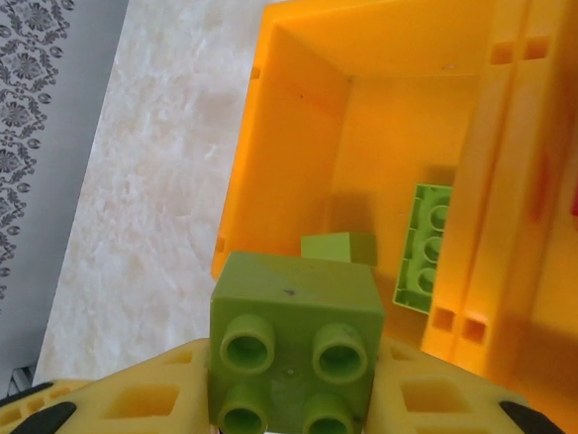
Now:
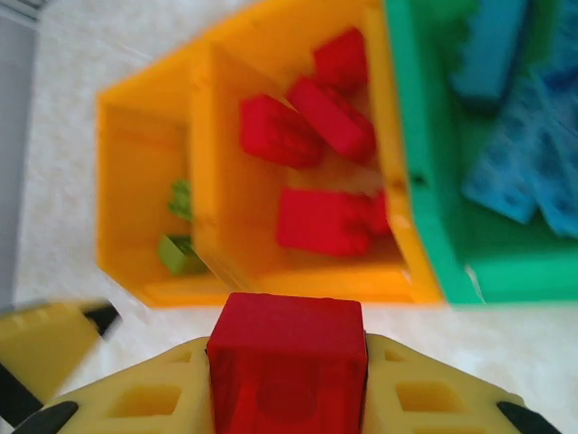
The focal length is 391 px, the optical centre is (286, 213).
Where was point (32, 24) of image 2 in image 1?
out of view
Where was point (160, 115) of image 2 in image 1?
[342, 61]
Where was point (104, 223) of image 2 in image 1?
[234, 217]
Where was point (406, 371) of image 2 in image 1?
on the gripper
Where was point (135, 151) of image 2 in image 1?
[295, 110]
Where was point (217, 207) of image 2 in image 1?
[495, 312]
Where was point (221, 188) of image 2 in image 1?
[507, 275]
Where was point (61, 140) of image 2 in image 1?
[165, 43]
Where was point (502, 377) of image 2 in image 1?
out of view
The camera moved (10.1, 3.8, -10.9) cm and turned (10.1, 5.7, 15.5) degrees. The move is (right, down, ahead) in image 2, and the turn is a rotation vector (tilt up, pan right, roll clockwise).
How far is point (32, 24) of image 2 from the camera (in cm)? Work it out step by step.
Match in image 1: out of view, so can't triangulate
Estimated depth ≈ 63.0 cm
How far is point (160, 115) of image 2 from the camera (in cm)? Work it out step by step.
Match in image 1: (342, 61)
Lens distortion: small
With the camera's turn undone = (342, 61) rotated by (-10.1, -5.7, -15.5) degrees = (270, 132)
Parallax in x = 270 − 160 = 110 px
Pixels from centre = 270 − 286 = -16 px
Depth = (focal length × move right − pixels from centre × move ahead) ÷ parallax = (391 × 10.1 − (-16) × (-10.9)) ÷ 110 = (3949.1 − 174.4) ÷ 110 = 3774.7 ÷ 110 = 34.3 cm
